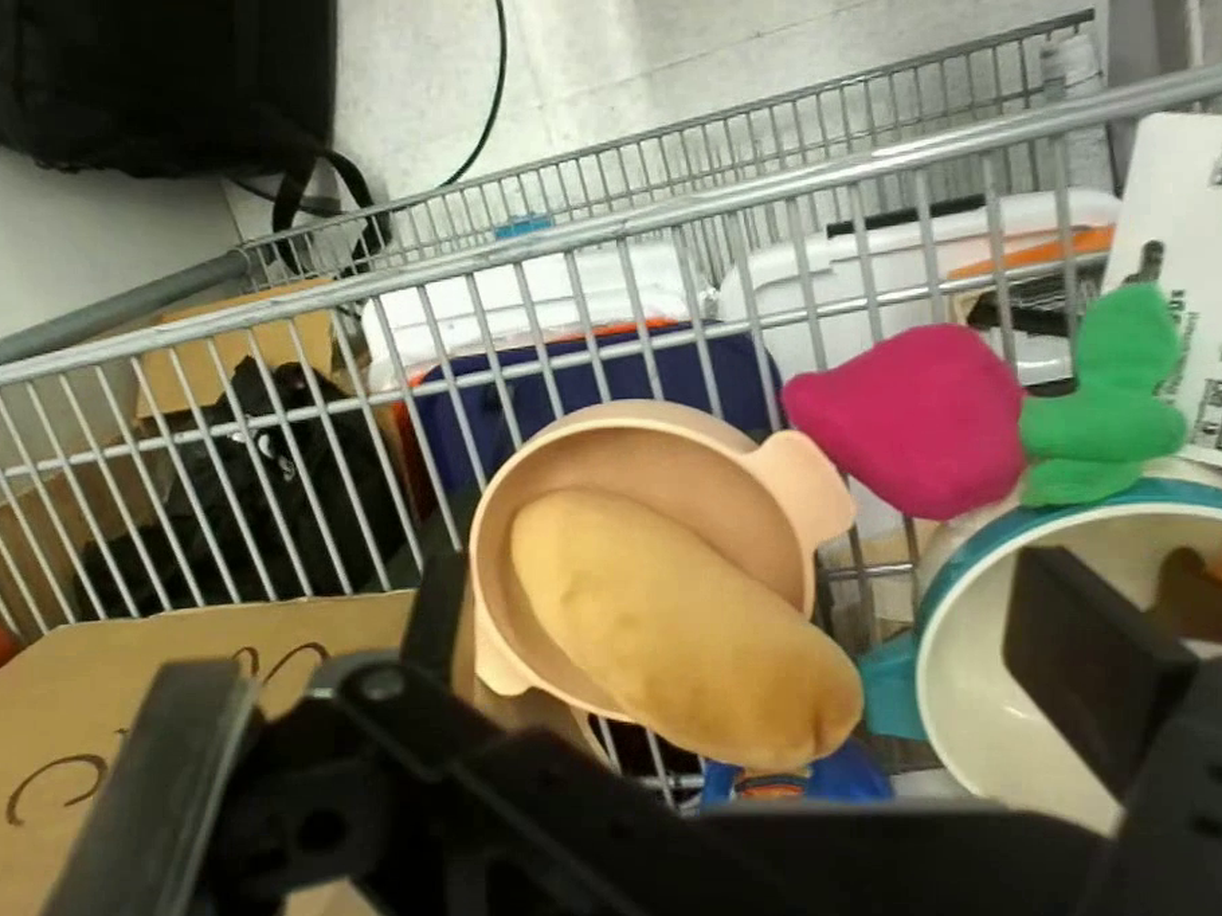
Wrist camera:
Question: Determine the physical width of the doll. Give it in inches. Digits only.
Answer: 2.5

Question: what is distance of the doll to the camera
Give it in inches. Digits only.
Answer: 12.2

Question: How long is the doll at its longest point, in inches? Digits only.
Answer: 5.2

